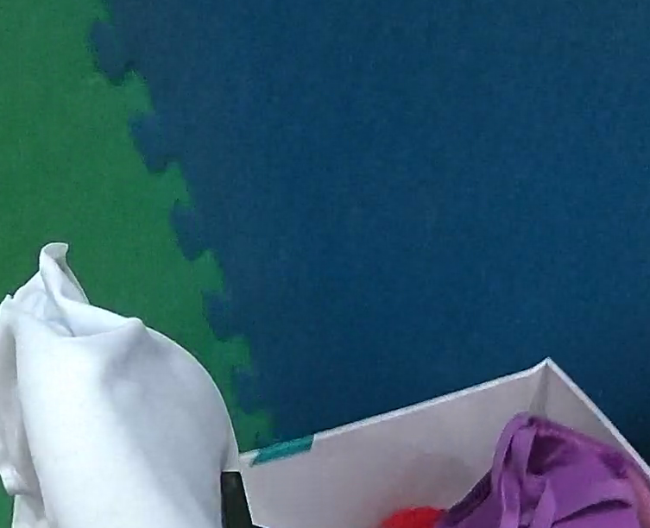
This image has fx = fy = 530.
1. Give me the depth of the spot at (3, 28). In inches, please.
11.7 inches.
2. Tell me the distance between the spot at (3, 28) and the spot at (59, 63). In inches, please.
2.0 inches.
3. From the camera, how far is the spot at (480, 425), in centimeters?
32.0 centimeters.
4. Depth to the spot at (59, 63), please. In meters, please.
0.319 meters.
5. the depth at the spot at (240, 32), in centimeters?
33.8 centimeters.
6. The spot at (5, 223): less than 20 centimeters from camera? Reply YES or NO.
NO.
